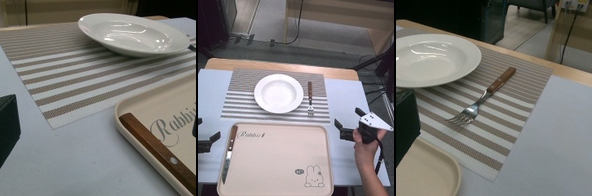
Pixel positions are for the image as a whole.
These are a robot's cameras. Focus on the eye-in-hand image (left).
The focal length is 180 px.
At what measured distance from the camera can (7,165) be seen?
139mm

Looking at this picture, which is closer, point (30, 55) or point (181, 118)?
point (181, 118)

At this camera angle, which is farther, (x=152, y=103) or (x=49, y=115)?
(x=152, y=103)

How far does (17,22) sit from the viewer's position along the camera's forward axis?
4.407ft

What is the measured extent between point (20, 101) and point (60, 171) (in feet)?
0.324

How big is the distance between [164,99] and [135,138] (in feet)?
0.295

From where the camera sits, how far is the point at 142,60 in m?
0.329

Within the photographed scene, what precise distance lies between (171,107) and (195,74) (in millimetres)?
102

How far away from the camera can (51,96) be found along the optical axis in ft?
0.701

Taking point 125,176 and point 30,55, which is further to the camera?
point 30,55

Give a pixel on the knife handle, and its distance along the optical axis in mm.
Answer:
(163, 153), 152 mm

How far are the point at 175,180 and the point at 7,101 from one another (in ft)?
0.423

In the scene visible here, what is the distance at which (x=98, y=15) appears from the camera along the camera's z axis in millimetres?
403

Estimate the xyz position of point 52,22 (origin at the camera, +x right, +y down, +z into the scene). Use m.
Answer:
(-0.402, -0.668, 1.541)

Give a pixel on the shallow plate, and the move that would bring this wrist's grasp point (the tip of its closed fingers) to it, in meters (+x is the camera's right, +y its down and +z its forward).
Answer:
(133, 33), offset (0.078, -0.151, 0.299)

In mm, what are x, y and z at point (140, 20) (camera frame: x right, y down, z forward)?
(101, -183, 425)

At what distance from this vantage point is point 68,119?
0.615ft

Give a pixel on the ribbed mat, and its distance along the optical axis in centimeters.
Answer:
(78,73), 26.0 centimeters

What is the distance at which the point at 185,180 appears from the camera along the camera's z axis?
0.449 feet

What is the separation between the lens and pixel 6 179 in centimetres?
13.1
